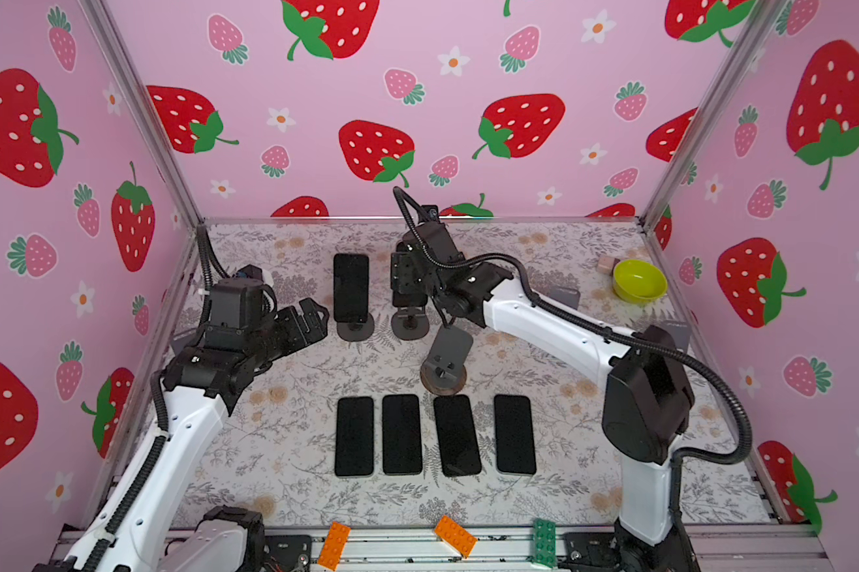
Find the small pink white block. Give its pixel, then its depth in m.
(605, 263), 1.122 m
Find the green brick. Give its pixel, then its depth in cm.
(546, 531), 76.8 cm
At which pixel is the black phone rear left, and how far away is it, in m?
(352, 272), 0.955 m
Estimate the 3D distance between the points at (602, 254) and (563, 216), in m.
0.160
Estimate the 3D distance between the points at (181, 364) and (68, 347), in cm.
39.7
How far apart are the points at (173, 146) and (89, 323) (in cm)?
44.8
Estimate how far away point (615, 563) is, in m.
0.747
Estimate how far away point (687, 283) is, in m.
1.124
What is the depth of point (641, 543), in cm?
64.3
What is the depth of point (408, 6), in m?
0.872
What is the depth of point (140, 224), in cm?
102.1
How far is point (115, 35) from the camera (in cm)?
88.2
